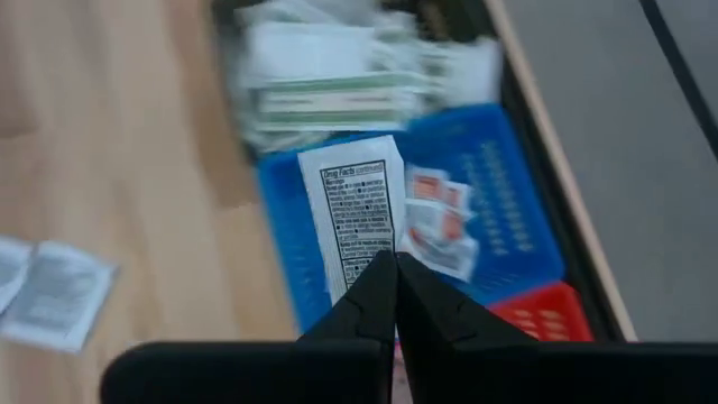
The longest measurement of the long green-striped packet at (360, 102) is around ninety-six millimetres.
The span of the long green-striped packet at (360, 102) from edge to edge is thirty-one millimetres.
Looking at the long green-striped packet at (360, 102) and the blue bin at (460, 140), what sits nearer the lens is the long green-striped packet.
